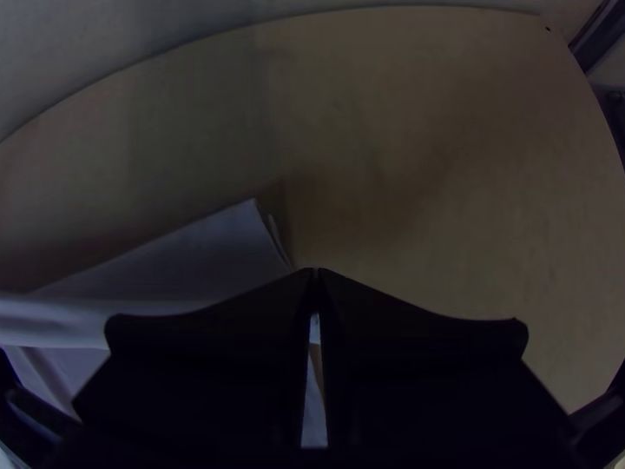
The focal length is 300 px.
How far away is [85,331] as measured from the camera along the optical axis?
15.3 centimetres

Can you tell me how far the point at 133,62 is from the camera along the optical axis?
211 mm

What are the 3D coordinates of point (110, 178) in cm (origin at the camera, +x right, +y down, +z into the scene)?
(-15.7, -3.9, 19.0)

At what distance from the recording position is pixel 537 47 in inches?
7.09

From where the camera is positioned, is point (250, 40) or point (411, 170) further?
point (250, 40)

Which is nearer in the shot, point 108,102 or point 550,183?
point 550,183

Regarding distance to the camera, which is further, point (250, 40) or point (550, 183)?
point (250, 40)

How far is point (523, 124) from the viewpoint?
0.571ft

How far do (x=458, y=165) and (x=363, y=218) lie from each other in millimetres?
74

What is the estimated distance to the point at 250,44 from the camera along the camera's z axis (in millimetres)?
196

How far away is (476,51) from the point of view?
0.18 metres

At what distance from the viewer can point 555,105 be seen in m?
0.17

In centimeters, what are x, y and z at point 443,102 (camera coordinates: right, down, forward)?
(9.2, -9.0, 18.0)

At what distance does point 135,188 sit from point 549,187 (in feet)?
1.00

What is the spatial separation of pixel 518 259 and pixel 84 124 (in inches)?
14.44

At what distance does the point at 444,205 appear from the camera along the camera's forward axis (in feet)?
0.56

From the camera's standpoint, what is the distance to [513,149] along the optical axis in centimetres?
17.2

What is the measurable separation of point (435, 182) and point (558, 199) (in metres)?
0.11

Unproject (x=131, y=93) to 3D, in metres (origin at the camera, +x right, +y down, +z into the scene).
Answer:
(-0.156, -0.115, 0.199)

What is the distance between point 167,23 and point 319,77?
14.8 cm

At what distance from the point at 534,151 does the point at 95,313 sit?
0.33 m
